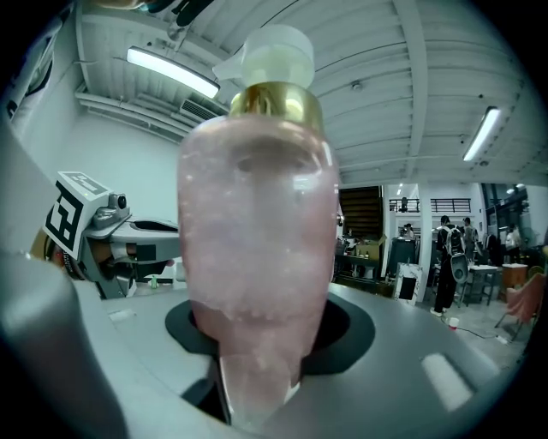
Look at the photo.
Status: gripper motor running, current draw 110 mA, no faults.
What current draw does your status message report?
110 mA
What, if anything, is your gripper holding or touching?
It appears to be holding a pink translucent pump bottle with a gold collar.
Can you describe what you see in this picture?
A pink translucent bottle with a gold collar fills the middle of a wide-angle view of a white-ceilinged workshop, with people and furniture in the background at the right.
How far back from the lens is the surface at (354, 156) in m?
approx. 2.21 metres
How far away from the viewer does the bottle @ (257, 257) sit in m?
approx. 0.04 metres
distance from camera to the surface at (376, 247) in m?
approx. 2.40 metres
